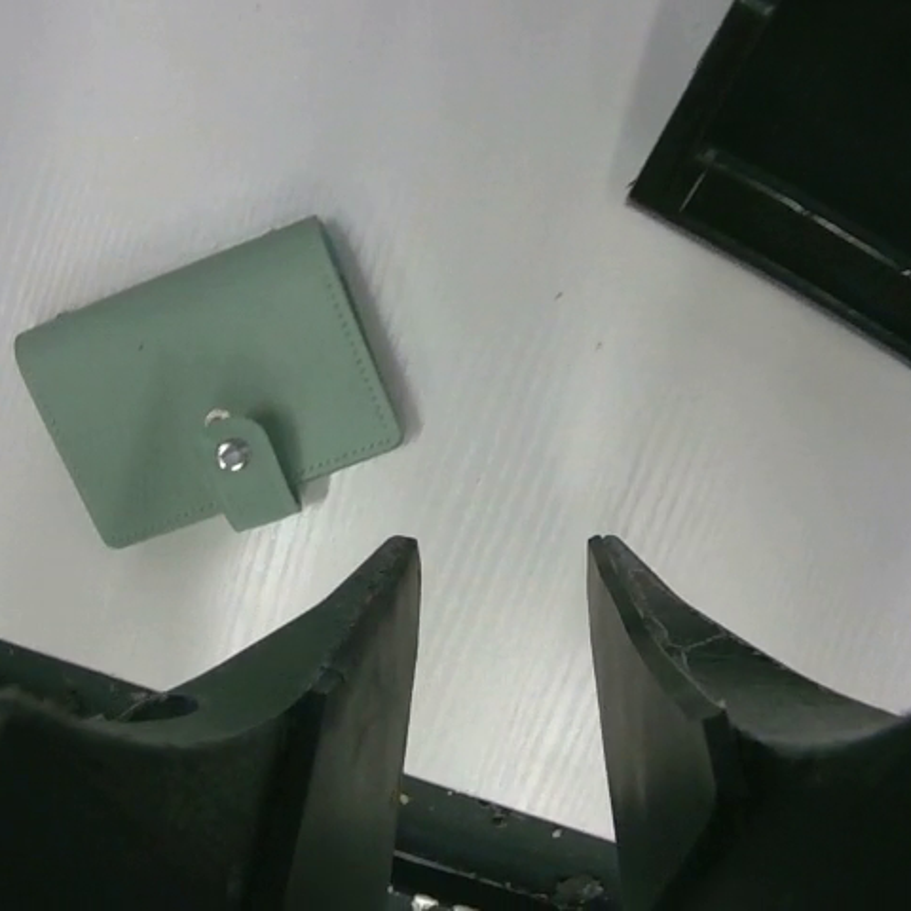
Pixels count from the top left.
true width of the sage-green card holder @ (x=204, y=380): 10.3 cm
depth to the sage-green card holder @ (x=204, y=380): 25.4 cm
